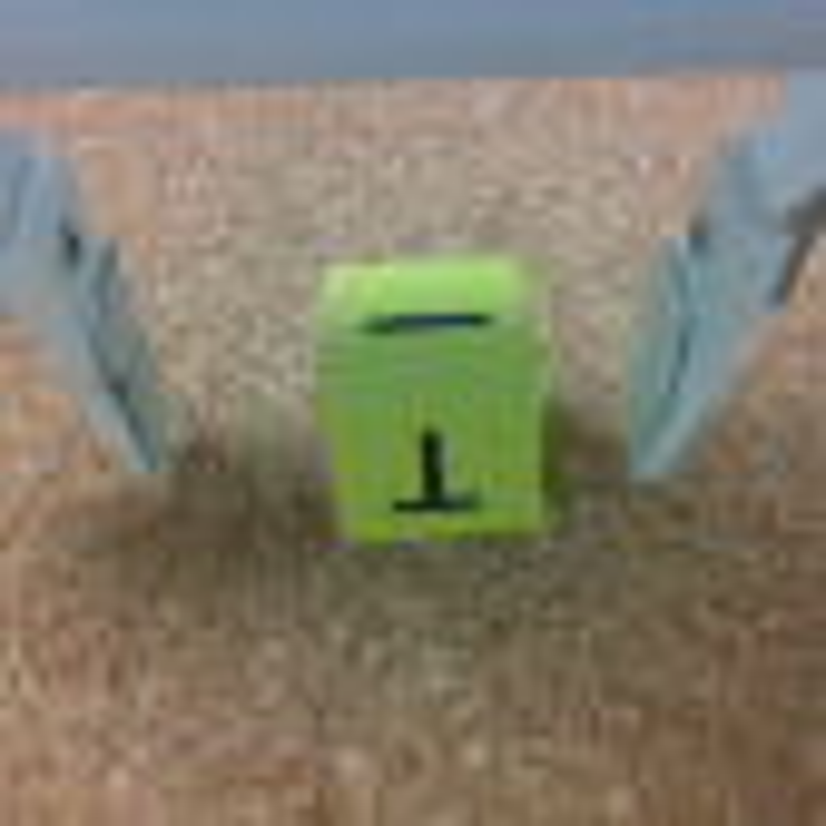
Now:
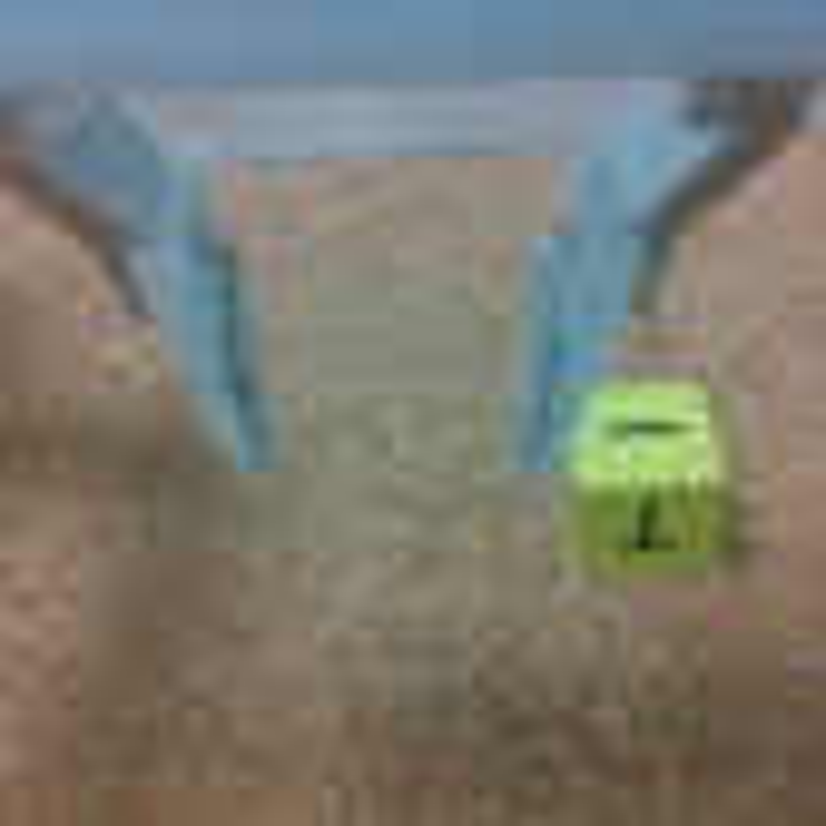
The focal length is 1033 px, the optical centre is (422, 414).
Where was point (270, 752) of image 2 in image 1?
out of view
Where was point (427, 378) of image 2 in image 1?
[189, 277]
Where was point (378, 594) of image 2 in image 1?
[47, 577]
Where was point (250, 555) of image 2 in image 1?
out of view
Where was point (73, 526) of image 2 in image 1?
out of view
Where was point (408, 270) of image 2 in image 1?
[193, 143]
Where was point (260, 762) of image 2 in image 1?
out of view
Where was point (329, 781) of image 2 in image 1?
out of view
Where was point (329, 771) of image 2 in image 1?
out of view
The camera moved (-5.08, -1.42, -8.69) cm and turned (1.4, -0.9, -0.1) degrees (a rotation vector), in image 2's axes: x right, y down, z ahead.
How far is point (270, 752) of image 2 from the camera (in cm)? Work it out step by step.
In image 1: out of view, so can't triangulate
Depth ≈ 24.1 cm
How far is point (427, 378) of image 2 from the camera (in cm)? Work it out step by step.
In image 1: (189, 277)
Lens distortion: small
Without the rotation = (189, 277) rotated by (-1.4, 0.9, 0.1) degrees = (207, 303)
Parallax in x = 207 - 427 = -220 px
Pixels from centre = 207 - 422 = -215 px
Depth = (focal length · move right - pixels from centre · move ahead) / parallax = (1033 · (-5.08) - (-215) · (-8.69)) / (-220) = (-5247.64 - 1868.35) / (-220) = -7115.99 / (-220) = 32.3 cm
